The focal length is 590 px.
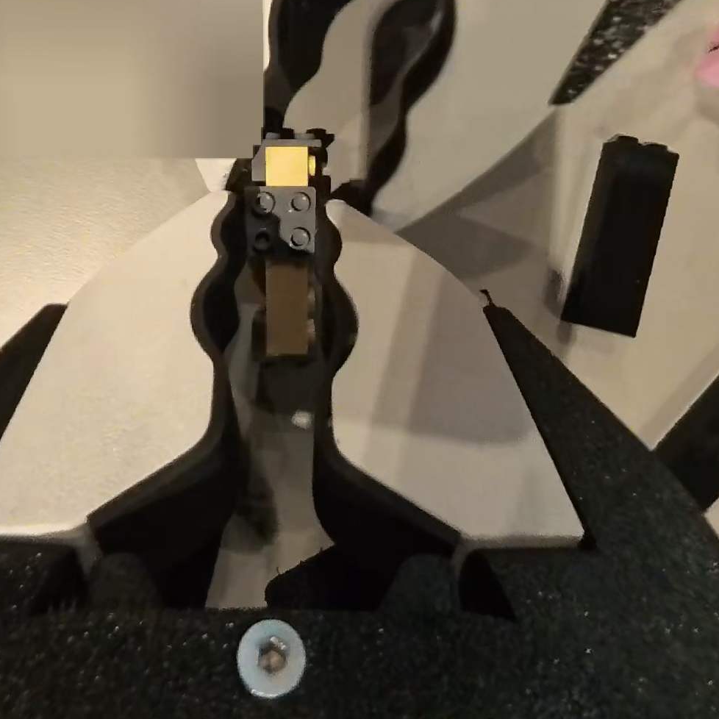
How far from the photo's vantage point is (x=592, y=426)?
8.3 centimetres

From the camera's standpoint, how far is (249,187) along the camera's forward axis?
12.9cm

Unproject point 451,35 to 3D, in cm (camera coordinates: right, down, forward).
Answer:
(1.6, -5.9, 10.0)

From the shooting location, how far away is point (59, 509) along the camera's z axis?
2.55 inches

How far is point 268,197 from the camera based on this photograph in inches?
5.04

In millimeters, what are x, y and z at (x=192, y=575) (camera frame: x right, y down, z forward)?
(-46, 54, 165)

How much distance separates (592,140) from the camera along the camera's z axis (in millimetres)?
160

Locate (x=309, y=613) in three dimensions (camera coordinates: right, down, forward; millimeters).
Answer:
(-5, 21, 58)

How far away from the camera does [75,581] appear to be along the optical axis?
0.06 m

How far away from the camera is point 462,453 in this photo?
7.7 cm

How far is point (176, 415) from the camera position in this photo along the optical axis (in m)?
0.07

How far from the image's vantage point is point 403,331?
92mm
